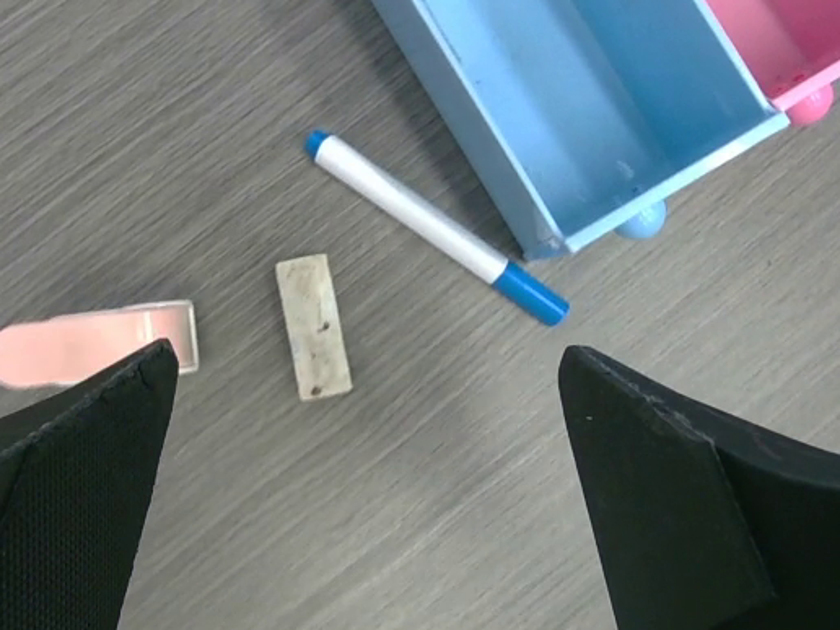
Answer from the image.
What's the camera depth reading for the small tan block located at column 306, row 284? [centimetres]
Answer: Looks like 24.4 cm.
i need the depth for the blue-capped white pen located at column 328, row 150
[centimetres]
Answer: It's 24.9 cm away.
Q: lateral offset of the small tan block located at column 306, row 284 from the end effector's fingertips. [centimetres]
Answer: Should be 2.7 cm to the left.
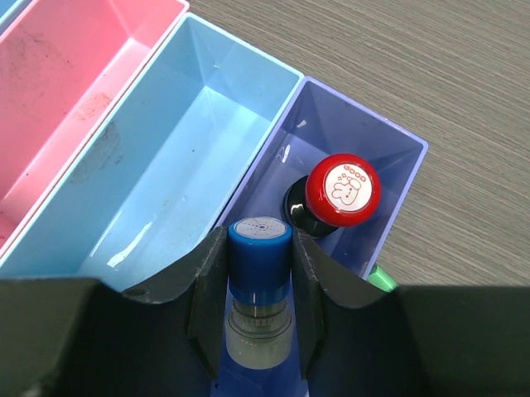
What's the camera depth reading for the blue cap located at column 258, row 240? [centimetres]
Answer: Looks like 12.4 cm.
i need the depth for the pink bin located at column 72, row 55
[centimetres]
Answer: It's 20.9 cm away.
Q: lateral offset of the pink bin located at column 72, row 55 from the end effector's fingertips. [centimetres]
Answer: Should be 12.4 cm to the left.
